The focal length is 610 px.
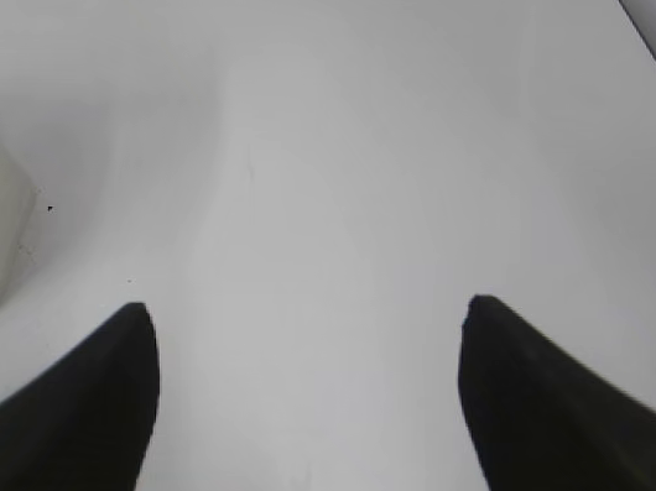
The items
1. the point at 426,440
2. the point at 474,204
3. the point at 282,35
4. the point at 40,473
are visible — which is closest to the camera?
the point at 40,473

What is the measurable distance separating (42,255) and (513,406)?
0.364m

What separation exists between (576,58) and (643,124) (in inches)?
3.05

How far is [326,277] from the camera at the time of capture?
0.375 metres

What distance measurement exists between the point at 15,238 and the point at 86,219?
4.6cm

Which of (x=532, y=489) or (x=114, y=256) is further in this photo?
(x=114, y=256)

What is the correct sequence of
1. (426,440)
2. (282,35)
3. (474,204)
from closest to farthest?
(426,440), (474,204), (282,35)

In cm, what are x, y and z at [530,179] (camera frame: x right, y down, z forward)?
(13.6, -4.4, 41.2)

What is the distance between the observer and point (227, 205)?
1.339 ft

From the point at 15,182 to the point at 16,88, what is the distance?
0.146 m

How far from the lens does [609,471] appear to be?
0.225 feet

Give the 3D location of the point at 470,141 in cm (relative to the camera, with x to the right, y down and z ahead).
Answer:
(10.2, -7.4, 43.3)

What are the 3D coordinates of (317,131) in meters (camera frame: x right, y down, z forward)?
(-0.008, -0.084, 0.443)

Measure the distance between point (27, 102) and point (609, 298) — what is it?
437 mm

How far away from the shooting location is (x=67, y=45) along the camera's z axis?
0.505 meters

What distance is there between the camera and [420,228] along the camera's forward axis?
0.393m

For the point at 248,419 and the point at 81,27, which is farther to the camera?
the point at 81,27

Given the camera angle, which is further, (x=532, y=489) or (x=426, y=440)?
(x=426, y=440)

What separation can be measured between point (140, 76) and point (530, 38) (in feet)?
1.034

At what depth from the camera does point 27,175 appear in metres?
0.414

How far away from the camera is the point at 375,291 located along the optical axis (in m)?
0.369

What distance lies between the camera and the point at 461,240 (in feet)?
1.271

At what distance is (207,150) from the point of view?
0.437 meters
